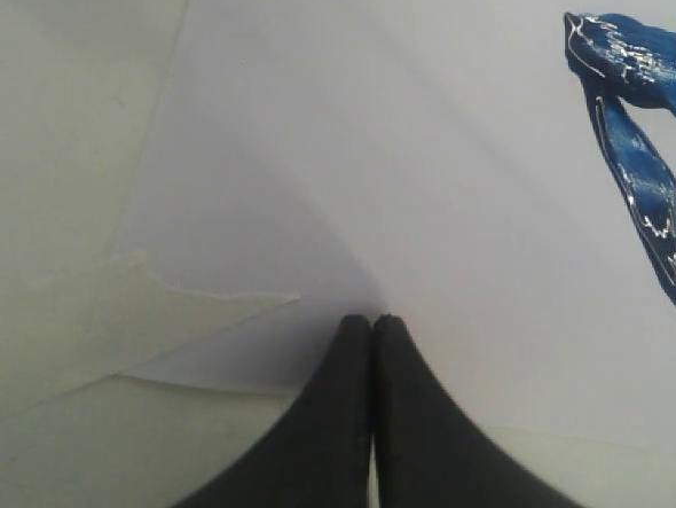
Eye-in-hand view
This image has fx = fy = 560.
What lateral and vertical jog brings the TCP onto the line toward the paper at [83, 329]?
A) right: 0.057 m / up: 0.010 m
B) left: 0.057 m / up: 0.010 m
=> B
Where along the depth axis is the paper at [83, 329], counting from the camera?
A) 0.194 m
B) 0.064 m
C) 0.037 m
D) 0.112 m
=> D
